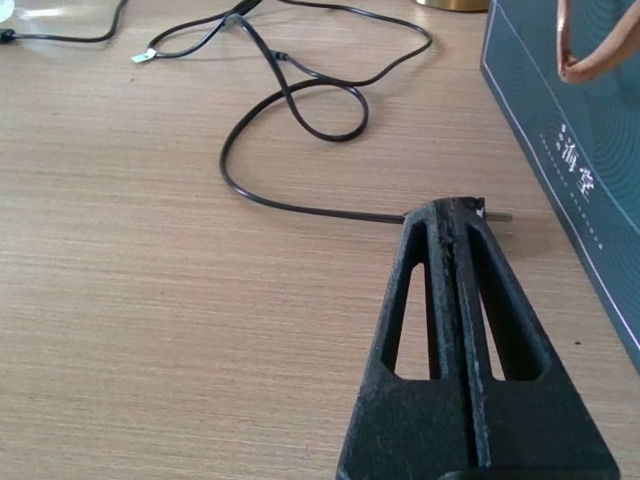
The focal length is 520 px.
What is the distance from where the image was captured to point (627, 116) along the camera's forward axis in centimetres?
19.9

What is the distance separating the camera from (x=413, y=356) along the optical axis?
234mm

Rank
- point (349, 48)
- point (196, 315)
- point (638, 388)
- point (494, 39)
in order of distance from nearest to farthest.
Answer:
point (638, 388), point (196, 315), point (494, 39), point (349, 48)

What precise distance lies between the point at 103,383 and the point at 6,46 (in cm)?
34.5

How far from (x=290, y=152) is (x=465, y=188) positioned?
0.114 metres

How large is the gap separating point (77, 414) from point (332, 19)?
348 millimetres

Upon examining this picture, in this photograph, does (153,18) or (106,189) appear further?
(153,18)

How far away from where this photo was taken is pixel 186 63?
417 millimetres

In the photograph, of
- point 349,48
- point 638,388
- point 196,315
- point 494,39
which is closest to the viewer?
point 638,388

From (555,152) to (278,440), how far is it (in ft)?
0.661

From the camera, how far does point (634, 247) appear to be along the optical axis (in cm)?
21.0

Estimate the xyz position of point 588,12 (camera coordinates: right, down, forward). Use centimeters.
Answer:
(11.7, -10.0, 21.0)

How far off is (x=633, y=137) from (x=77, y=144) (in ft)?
1.104

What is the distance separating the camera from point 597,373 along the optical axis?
0.223 metres

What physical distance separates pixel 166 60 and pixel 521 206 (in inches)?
11.58

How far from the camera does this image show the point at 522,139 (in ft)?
1.013

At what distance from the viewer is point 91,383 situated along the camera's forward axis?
9.86 inches

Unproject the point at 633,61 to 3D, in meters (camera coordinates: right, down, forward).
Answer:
(0.124, -0.071, 0.189)

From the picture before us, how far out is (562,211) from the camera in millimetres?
270

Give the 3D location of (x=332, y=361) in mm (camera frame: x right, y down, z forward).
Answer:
(7, 56, 240)

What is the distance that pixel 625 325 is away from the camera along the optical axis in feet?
0.741

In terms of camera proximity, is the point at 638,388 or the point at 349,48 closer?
the point at 638,388

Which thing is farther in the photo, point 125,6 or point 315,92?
point 125,6
